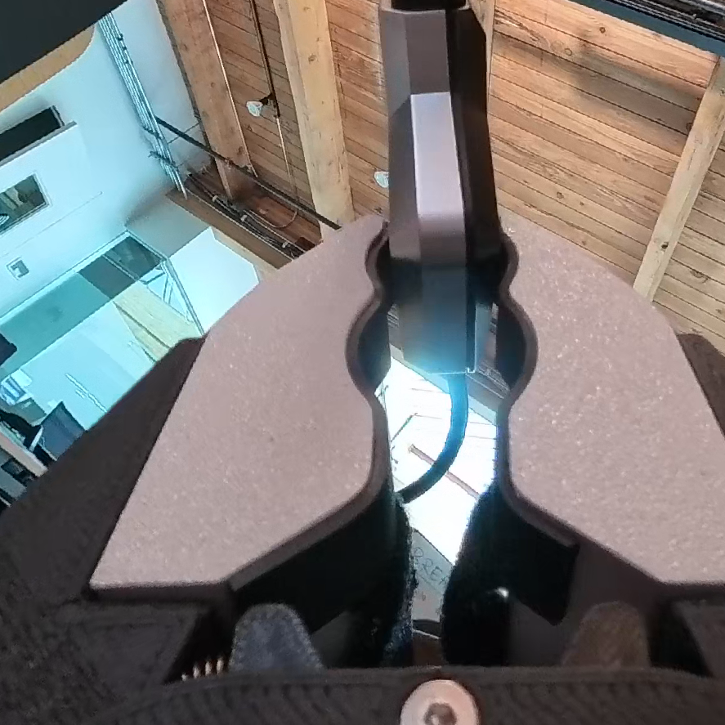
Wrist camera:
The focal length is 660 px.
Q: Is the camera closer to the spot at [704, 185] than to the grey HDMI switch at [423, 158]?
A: No
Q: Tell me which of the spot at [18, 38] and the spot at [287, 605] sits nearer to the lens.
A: The spot at [287, 605]
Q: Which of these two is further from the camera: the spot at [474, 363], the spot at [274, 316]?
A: The spot at [474, 363]
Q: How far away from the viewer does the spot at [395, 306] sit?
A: 117 millimeters
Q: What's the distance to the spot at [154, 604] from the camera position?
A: 69 millimeters
